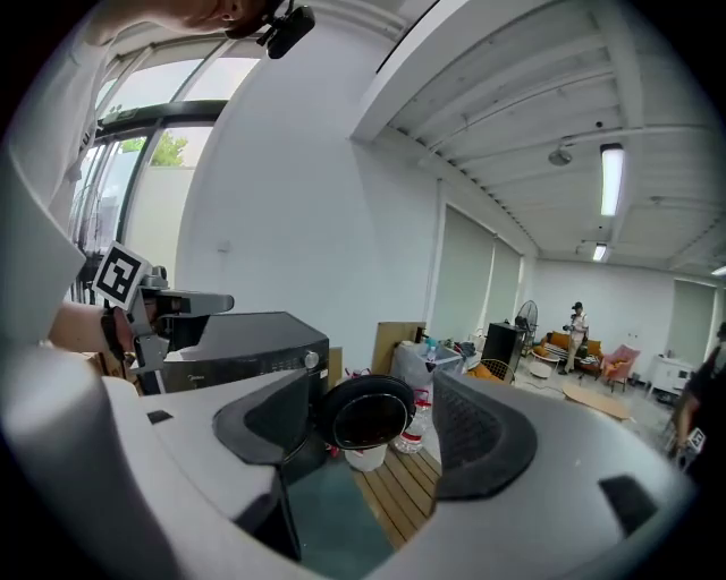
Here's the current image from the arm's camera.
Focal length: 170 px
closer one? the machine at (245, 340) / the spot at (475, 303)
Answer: That's the machine at (245, 340).
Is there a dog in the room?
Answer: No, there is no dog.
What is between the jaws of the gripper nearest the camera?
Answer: A round black object with a glossy, dark face appears between the jaws.
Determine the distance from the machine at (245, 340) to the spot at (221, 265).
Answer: I get 85.4 cm.
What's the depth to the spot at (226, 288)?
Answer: Close to 105.9 cm.
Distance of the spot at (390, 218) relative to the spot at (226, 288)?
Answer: Around 153.0 cm, point to point.
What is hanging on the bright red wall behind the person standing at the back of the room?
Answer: That wall is white, not red.
